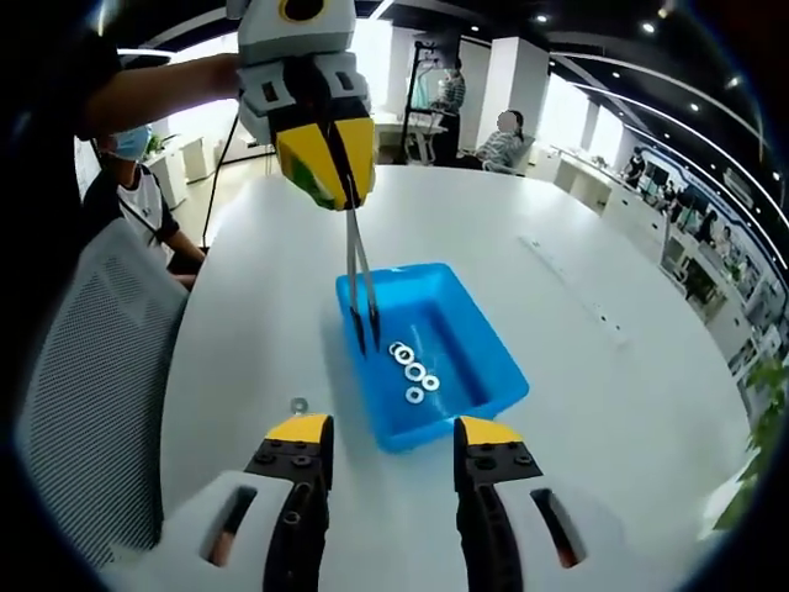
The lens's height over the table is 21.6 centimeters.
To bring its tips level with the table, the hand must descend 8.5 centimeters.
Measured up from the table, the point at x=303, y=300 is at 0.0 centimeters.
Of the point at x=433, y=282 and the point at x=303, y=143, the point at x=433, y=282 is lower.
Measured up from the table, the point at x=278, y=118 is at 20.8 centimeters.
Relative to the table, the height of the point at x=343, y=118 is 20.5 centimeters.
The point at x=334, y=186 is 17.7 centimeters above the table.
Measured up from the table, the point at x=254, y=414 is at 0.0 centimeters.
